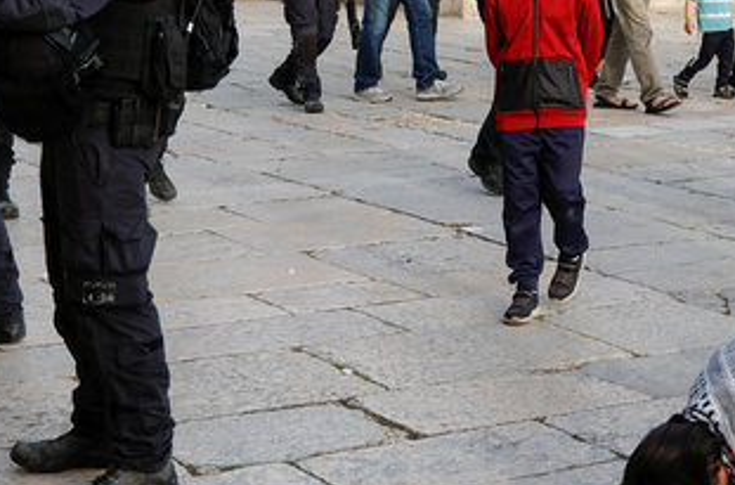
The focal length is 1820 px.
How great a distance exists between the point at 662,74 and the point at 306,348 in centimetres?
759

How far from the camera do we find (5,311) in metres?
6.08

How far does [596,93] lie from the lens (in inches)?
458

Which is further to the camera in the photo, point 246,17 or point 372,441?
point 246,17

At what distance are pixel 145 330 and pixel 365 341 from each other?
68.5 inches

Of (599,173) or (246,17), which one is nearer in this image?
(599,173)

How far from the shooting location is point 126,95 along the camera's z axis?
4456 mm

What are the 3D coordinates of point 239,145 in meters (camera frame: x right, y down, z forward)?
(-0.72, -0.55, 10.33)

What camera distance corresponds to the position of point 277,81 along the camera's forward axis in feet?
38.6

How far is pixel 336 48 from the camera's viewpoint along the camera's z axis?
14587 mm

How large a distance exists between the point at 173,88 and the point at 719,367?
148 cm

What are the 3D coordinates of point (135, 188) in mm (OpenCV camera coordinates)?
(-572, -135, 4521)

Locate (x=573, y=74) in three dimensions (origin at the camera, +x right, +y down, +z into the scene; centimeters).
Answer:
(74, -60, 649)

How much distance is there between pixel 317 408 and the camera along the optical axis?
545 centimetres

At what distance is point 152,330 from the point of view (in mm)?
4568

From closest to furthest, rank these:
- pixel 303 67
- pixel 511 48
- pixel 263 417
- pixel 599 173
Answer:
pixel 263 417 → pixel 511 48 → pixel 599 173 → pixel 303 67

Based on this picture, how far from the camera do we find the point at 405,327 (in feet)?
20.9

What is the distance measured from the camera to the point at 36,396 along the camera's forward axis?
558 centimetres

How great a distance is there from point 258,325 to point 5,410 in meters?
1.22

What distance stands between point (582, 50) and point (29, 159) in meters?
4.18

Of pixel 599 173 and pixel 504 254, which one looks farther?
pixel 599 173

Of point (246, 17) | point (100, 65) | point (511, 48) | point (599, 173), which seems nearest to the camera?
point (100, 65)

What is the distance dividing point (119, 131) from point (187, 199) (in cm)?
430
